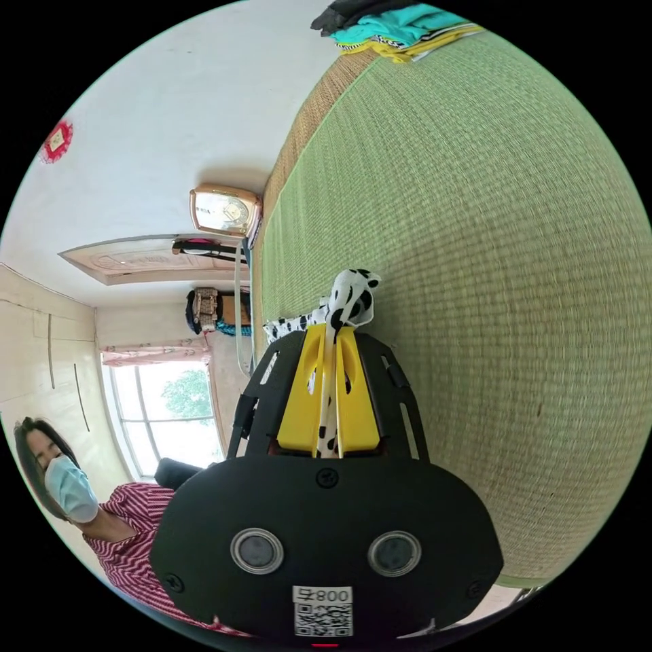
what's the real distance the surface at column 379, row 320 to the surface at column 157, row 324
262.7cm.

What is the distance between the camera and the surface at column 379, row 320?
15.7cm.

camera distance: the surface at column 266, row 307 less than the surface at column 453, row 262?
No.

Give the depth of the surface at column 259, row 422 relative to the camera.
6.5cm.

Does the surface at column 297, row 344 or the surface at column 157, row 324 sit farther from the camera?
The surface at column 157, row 324.

Please give distance of the surface at column 453, row 262 from the surface at column 259, row 422.
13.3cm.

